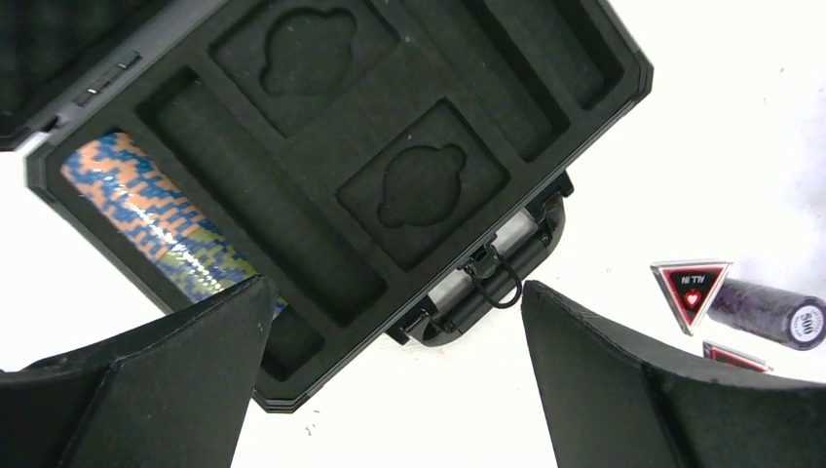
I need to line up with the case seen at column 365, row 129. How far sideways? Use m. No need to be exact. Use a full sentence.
Lining my fingers up with the case seen at column 365, row 129 takes a sideways move of 0.02 meters left.
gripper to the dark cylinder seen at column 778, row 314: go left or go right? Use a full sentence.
In this image, the dark cylinder seen at column 778, row 314 sits on the gripper's right.
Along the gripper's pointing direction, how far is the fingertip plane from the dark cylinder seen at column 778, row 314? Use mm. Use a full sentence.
The approach-axis offset between the TCP and the dark cylinder seen at column 778, row 314 is 69 millimeters.
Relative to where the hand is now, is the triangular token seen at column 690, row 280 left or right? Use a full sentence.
For alignment with the triangular token seen at column 690, row 280, the direction of travel is right.
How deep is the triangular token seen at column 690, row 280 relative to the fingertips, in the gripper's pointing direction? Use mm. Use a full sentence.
The along-axis distance from the fingertips to the triangular token seen at column 690, row 280 works out to 115 millimeters.
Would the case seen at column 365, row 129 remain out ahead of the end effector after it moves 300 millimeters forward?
no
